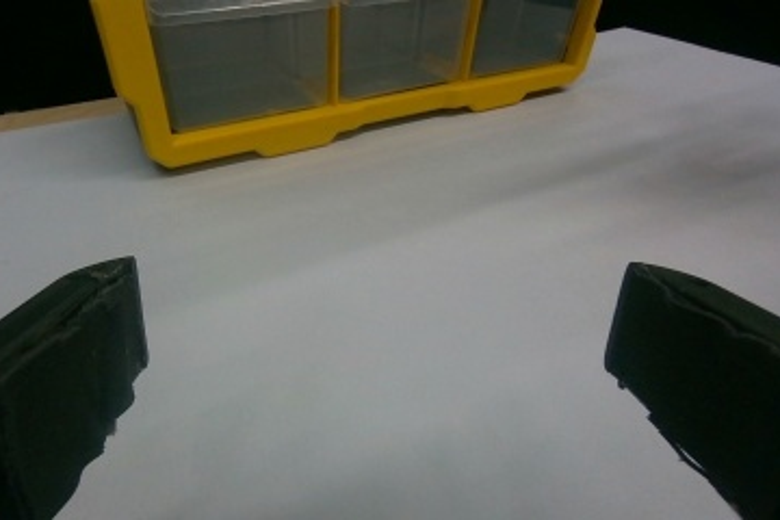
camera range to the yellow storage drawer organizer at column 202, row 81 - 0.287 metres
